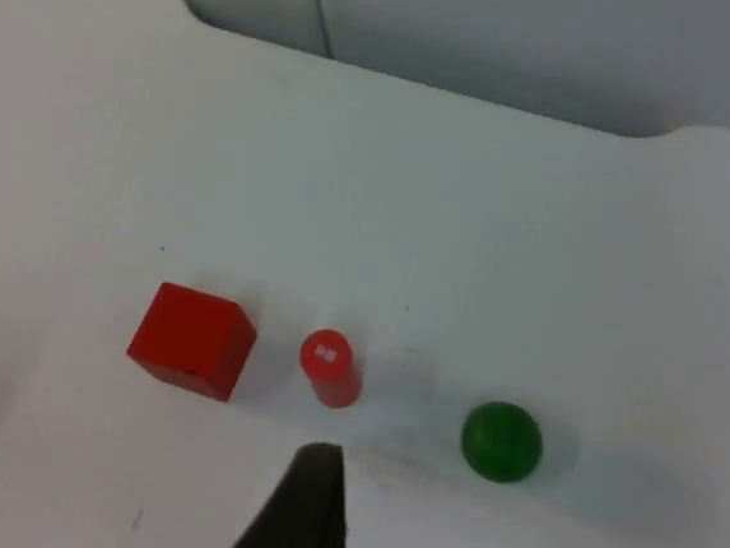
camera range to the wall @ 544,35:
52.2 cm.
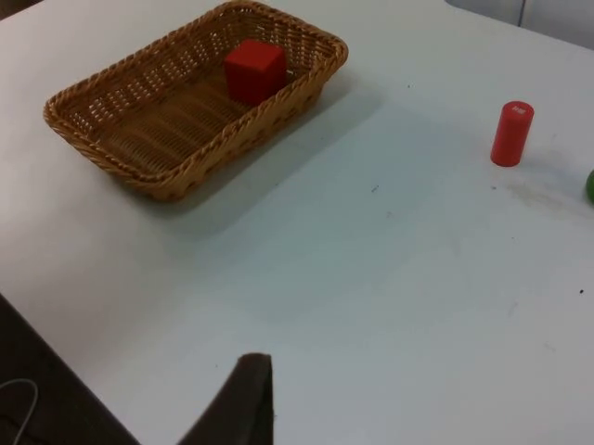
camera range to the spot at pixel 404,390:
41.9 cm.
